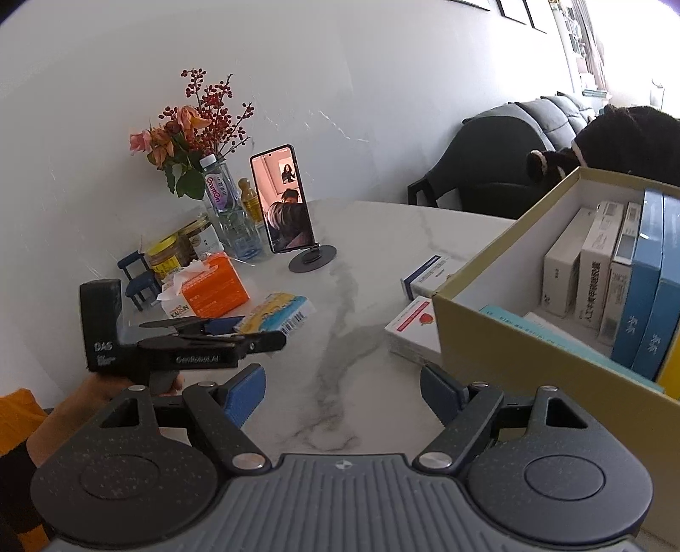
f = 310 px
Okay, the counter at pixel (365, 237) versus the cardboard storage box at pixel (501, 339): which one's closer to the camera? the cardboard storage box
The surface at (550, 244) and the marble table at pixel (361, 264): which one is nearer to the camera? the surface at (550, 244)
How much farther from the viewer is the surface at (422, 175) than the surface at (233, 167)? 0.41 meters
Tell me if the surface at (378, 314) is farther away than the surface at (252, 61). (yes/no) no
For the surface at (255, 39) and the surface at (316, 359), whose distance to the camera is larger? the surface at (255, 39)
For the log: distance between the marble table at pixel (361, 264) and the cardboard storage box at pixel (501, 339)? 0.35 meters
